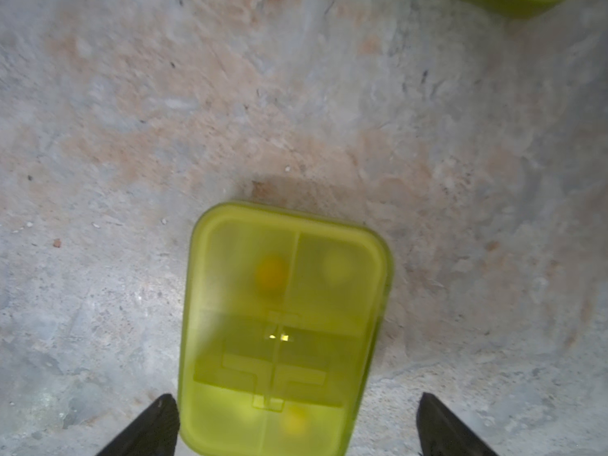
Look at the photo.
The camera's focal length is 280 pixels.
How far must the fingertips go to be at the closed lime green pillbox at (282, 337)?
1) 1.1 centimeters
2) 2.2 centimeters
Answer: 2
